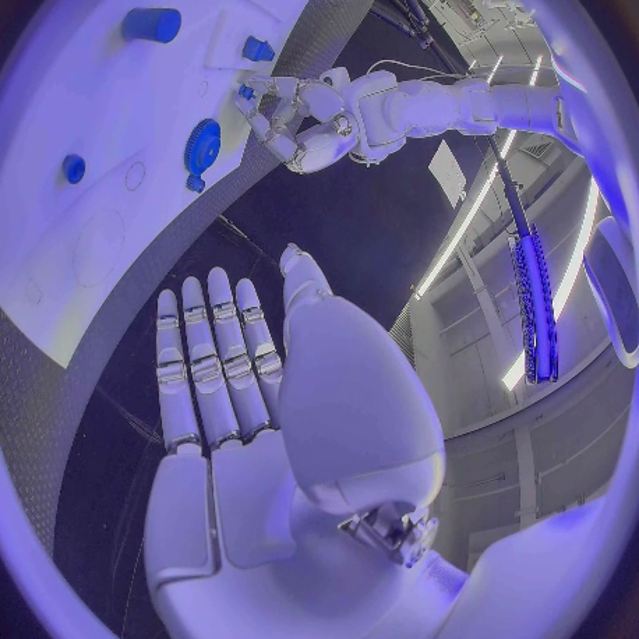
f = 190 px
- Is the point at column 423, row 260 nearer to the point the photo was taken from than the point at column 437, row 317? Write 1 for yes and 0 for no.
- 1
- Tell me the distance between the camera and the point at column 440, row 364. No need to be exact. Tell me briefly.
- Roughly 224 cm from the viewpoint.
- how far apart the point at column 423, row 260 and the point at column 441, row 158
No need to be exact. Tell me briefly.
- Looks like 50 cm.
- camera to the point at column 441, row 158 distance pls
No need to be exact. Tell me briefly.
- Roughly 76 cm from the viewpoint.
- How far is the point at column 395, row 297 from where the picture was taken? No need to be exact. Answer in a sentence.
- It's 112 cm away.
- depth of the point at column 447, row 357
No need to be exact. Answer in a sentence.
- It's roughly 240 cm from the lens.
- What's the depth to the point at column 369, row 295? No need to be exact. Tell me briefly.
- Roughly 110 cm from the viewpoint.
